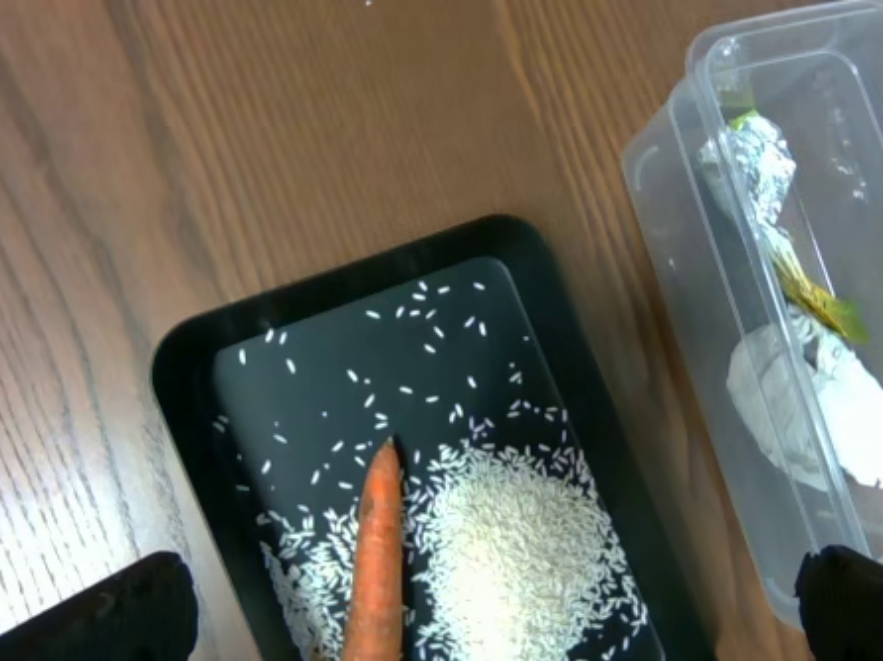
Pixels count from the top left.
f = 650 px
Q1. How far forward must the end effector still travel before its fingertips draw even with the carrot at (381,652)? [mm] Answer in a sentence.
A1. Projected onto the approach axis, the distance from the fingertips to the carrot at (381,652) comes to 128 millimeters.

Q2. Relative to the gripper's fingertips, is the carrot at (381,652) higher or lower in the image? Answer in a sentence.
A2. The carrot at (381,652) is lower in the image.

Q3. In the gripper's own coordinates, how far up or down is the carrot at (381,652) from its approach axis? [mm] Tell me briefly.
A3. The gripper should go 172 millimeters down.

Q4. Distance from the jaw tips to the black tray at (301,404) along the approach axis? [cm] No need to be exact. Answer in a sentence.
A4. To be level with the black tray at (301,404), the gripper must still advance 20 centimeters.

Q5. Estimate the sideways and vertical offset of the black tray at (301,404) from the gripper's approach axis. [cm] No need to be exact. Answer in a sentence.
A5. It's 9 centimeters to the left and 8 centimeters down in the gripper's frame.

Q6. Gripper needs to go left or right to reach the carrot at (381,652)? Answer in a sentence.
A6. In this image, the carrot at (381,652) sits on the gripper's left.

